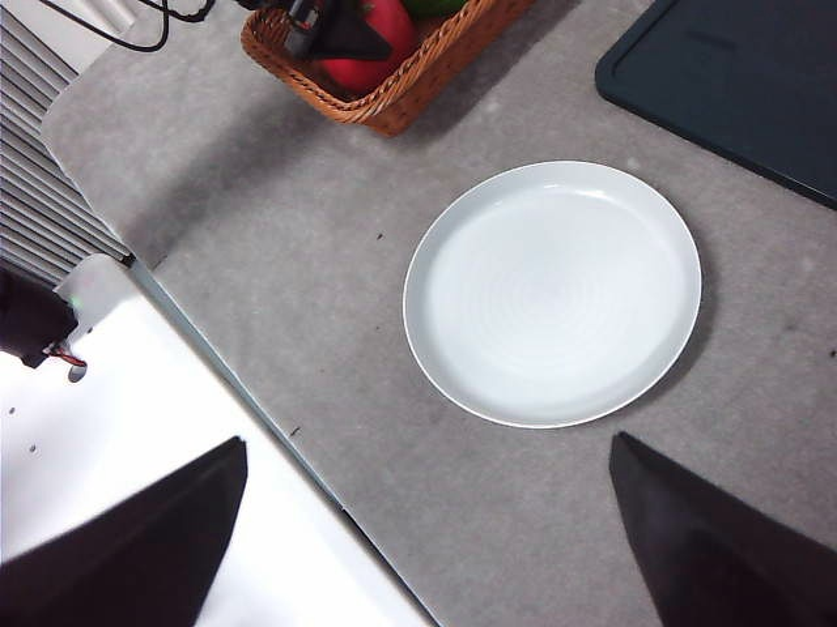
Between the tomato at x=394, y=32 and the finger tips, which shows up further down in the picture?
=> The finger tips.
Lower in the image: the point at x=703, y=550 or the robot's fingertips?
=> The point at x=703, y=550.
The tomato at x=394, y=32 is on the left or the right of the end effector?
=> left
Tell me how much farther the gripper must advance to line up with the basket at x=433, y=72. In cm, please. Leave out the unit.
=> 39.4
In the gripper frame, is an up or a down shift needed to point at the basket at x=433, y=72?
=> up
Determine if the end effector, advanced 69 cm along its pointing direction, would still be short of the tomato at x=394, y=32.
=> No.
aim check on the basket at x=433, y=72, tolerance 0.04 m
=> No.
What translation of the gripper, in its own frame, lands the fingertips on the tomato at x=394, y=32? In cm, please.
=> 2.8 to the left, 11.0 up, 41.7 forward
